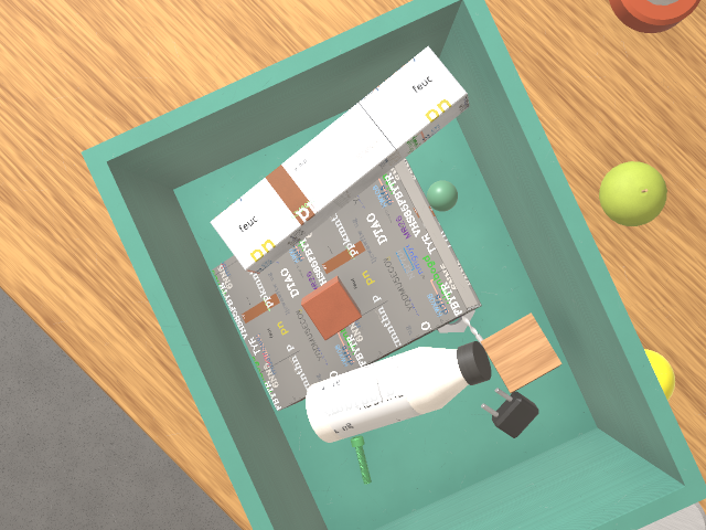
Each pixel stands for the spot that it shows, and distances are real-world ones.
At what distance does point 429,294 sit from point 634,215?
0.24 metres

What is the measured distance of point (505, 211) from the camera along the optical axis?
0.78m

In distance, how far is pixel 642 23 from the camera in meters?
0.79

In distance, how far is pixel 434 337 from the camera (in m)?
0.81

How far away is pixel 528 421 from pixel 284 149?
0.34 metres

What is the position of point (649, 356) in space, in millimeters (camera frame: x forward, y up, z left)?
(769, -82, -267)

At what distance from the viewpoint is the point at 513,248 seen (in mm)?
811

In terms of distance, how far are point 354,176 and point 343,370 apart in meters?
0.17

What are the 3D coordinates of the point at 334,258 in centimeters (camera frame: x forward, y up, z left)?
(67.9, 0.5, 1.4)

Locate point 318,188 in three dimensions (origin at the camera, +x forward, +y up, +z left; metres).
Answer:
(0.618, 0.056, 0.025)

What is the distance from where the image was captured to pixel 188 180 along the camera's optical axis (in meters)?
0.80

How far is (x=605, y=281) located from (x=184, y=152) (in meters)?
0.34

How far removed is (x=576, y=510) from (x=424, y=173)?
13.24 inches

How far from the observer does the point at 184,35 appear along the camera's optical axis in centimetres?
81.6

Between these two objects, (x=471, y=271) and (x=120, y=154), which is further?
(x=471, y=271)

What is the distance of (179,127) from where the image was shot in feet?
1.95

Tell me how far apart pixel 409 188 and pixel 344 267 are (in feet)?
0.27

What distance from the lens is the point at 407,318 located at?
652 millimetres

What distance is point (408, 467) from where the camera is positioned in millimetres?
811
